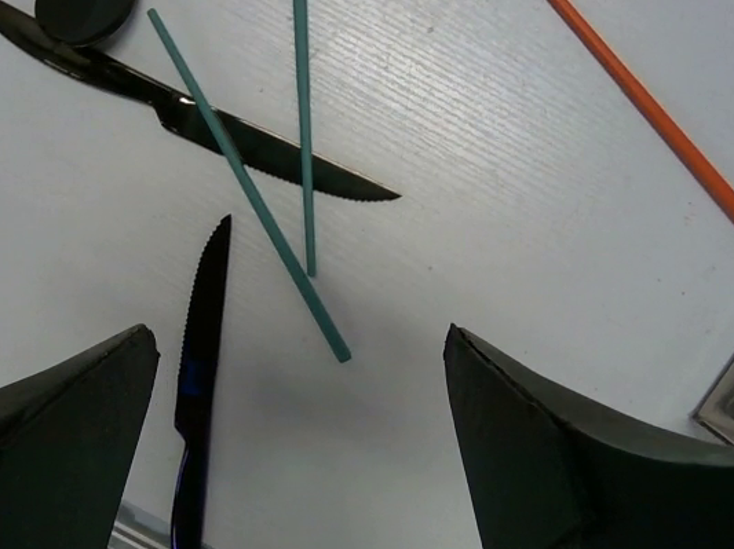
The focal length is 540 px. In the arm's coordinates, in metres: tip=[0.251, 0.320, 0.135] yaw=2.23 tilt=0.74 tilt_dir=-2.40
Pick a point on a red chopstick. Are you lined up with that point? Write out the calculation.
Red chopstick: at (669, 131)
Going straight down, the gripper lands at: (329, 278)
Error right in the picture ~ 0.156 m
Error up in the picture ~ 0.073 m
Picture right, in the arm's axes = (cos(yaw), sin(yaw)) = (cos(2.23), sin(2.23)) = (-0.612, 0.790)
Picture up, in the arm's axes = (-sin(yaw), cos(yaw)) = (-0.790, -0.612)
Move = error right * picture right + error up * picture up = 0.156 * (-0.612, 0.790) + 0.073 * (-0.790, -0.612) = (-0.153, 0.079) m
New position = tip + move = (0.251, 0.320) + (-0.153, 0.079) = (0.098, 0.399) m
Distance to move = sqrt((-0.153)**2 + 0.079**2) = 0.172 m
Lined up (within 0.02 m)? 0.172 >= 0.02, so no
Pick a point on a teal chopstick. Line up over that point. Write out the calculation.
Teal chopstick: at (314, 303)
Going straight down, the gripper lands at: (329, 278)
Error right in the picture ~ -0.008 m
Error up in the picture ~ -0.013 m
Picture right, in the arm's axes = (cos(yaw), sin(yaw)) = (cos(2.23), sin(2.23)) = (-0.612, 0.790)
Picture up, in the arm's axes = (-sin(yaw), cos(yaw)) = (-0.790, -0.612)
Move = error right * picture right + error up * picture up = -0.008 * (-0.612, 0.790) + (-0.013) * (-0.790, -0.612) = (0.015, 0.002) m
New position = tip + move = (0.251, 0.320) + (0.015, 0.002) = (0.266, 0.322) m
Distance to move = sqrt(0.015**2 + 0.002**2) = 0.015 m
Lined up before the move (within 0.02 m)? 0.015 < 0.02, so yes
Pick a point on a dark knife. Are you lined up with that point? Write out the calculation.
Dark knife: at (201, 341)
Going straight down, the gripper lands at: (329, 278)
Error right in the picture ~ -0.065 m
Error up in the picture ~ -0.035 m
Picture right, in the arm's axes = (cos(yaw), sin(yaw)) = (cos(2.23), sin(2.23)) = (-0.612, 0.790)
Picture up, in the arm's axes = (-sin(yaw), cos(yaw)) = (-0.790, -0.612)
Move = error right * picture right + error up * picture up = -0.065 * (-0.612, 0.790) + (-0.035) * (-0.790, -0.612) = (0.067, -0.030) m
New position = tip + move = (0.251, 0.320) + (0.067, -0.030) = (0.318, 0.290) m
Distance to move = sqrt(0.067**2 + (-0.030)**2) = 0.073 m
Lined up (within 0.02 m)? 0.073 >= 0.02, so no
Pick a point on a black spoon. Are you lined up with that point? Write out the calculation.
Black spoon: at (84, 0)
Going straight down, the gripper lands at: (329, 278)
Error right in the picture ~ -0.111 m
Error up in the picture ~ 0.126 m
Picture right, in the arm's axes = (cos(yaw), sin(yaw)) = (cos(2.23), sin(2.23)) = (-0.612, 0.790)
Picture up, in the arm's axes = (-sin(yaw), cos(yaw)) = (-0.790, -0.612)
Move = error right * picture right + error up * picture up = -0.111 * (-0.612, 0.790) + 0.126 * (-0.790, -0.612) = (-0.032, -0.165) m
New position = tip + move = (0.251, 0.320) + (-0.032, -0.165) = (0.219, 0.155) m
Distance to move = sqrt((-0.032)**2 + (-0.165)**2) = 0.168 m
Lined up (within 0.02 m)? 0.168 >= 0.02, so no
